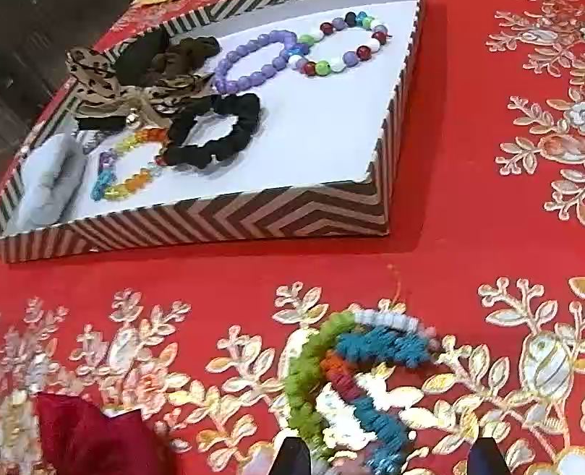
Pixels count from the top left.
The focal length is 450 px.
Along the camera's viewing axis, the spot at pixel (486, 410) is thirteen centimetres out.
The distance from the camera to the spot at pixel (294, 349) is eighteen centimetres.
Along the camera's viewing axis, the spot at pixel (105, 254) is twenty-six centimetres out.
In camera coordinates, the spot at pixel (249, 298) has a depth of twenty centimetres.
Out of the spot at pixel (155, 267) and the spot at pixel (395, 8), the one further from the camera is the spot at pixel (395, 8).
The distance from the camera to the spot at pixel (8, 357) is twenty-seven centimetres.
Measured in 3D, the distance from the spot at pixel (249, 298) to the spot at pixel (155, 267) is seven centimetres.
